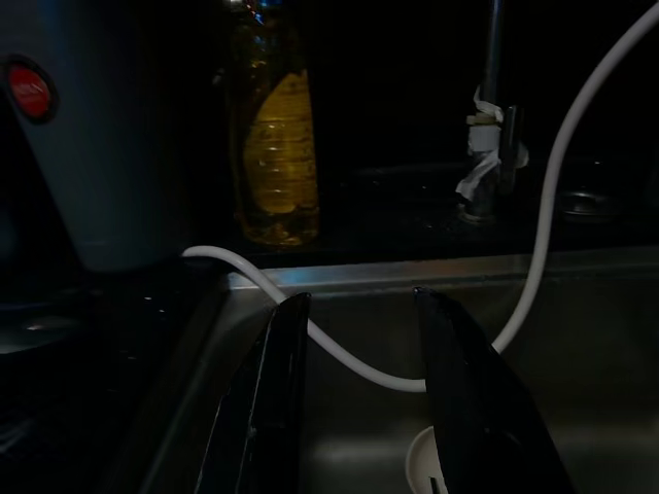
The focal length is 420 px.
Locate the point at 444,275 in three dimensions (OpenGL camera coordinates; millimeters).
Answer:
(107, -32, -388)

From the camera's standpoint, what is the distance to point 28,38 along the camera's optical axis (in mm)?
296

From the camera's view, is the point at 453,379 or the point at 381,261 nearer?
the point at 453,379

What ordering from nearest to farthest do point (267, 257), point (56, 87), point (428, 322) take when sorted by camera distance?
point (428, 322) → point (56, 87) → point (267, 257)

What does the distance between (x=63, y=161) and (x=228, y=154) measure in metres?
0.147

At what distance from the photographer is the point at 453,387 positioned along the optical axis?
79mm

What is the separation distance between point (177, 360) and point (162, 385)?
2.5 centimetres

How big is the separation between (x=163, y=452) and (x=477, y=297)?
0.937 ft

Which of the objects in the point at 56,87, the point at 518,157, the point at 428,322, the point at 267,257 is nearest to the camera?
the point at 428,322

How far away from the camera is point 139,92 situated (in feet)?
1.100

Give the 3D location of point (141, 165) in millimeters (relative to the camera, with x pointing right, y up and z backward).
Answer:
(-158, 64, -349)

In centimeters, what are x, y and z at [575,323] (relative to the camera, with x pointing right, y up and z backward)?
(22.9, -7.8, -38.7)

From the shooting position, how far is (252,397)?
2.76 inches

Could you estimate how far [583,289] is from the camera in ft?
1.244

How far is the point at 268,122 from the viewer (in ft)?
1.277

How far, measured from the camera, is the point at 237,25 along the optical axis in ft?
1.150

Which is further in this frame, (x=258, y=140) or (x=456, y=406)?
(x=258, y=140)

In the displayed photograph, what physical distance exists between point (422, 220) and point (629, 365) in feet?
0.792

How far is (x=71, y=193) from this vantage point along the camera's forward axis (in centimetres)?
34.6

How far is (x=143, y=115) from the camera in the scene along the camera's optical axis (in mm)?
342

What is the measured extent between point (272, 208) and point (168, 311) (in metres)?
0.146

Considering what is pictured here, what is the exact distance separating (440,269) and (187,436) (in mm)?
252

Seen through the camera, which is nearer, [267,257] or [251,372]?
[251,372]
